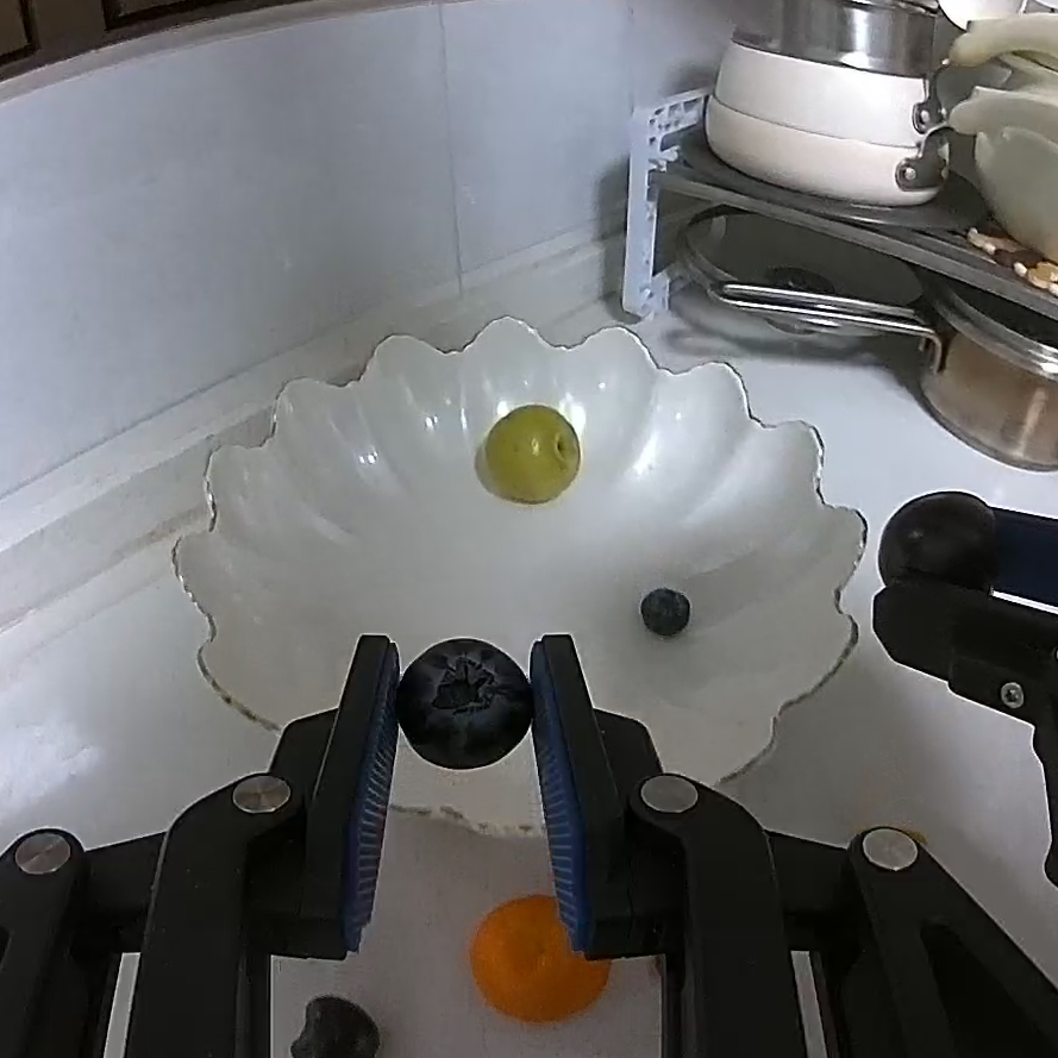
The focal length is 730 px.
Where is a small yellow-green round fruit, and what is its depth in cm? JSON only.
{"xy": [530, 452], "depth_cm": 35.7}
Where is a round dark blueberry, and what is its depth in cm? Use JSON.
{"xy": [465, 703], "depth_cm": 11.2}
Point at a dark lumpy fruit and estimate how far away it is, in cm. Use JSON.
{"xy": [332, 1035], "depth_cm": 17.4}
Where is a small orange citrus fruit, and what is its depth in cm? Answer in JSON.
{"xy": [530, 966], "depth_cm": 18.2}
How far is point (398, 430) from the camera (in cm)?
38.5
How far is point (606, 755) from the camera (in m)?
0.09
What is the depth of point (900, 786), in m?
0.24
